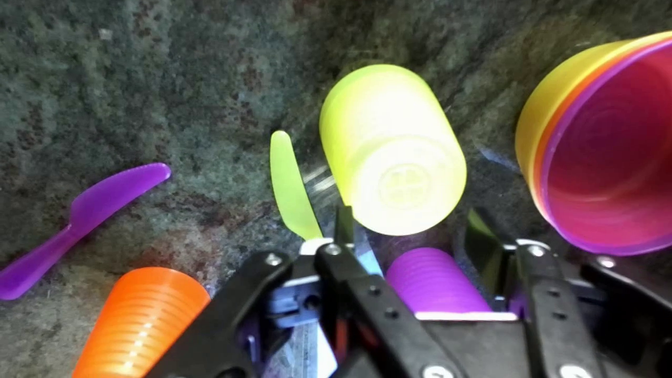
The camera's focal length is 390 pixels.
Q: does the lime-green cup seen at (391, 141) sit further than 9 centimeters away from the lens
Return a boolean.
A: true
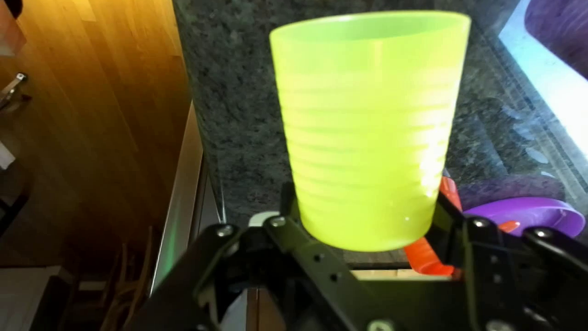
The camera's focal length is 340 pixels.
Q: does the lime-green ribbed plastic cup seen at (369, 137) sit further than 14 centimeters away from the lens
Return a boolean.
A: false
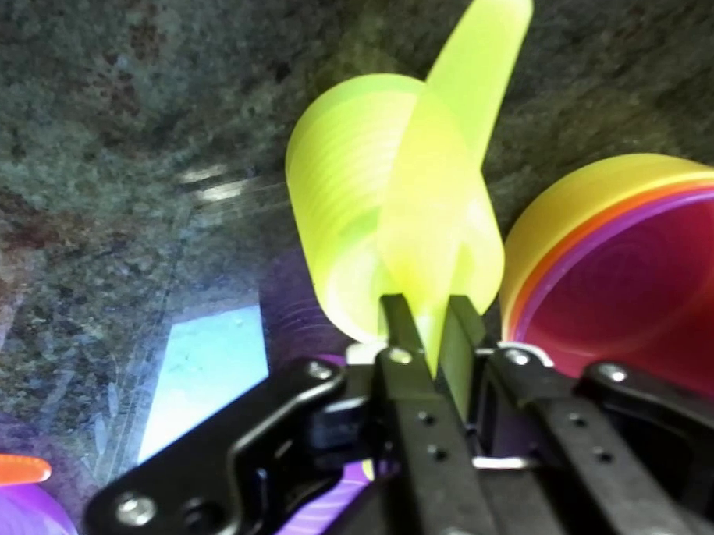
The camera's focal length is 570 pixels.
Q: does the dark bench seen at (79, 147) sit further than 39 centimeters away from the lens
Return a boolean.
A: false
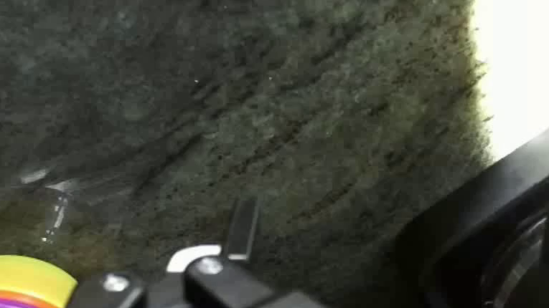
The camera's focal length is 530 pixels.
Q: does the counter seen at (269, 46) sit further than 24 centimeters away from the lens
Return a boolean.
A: true
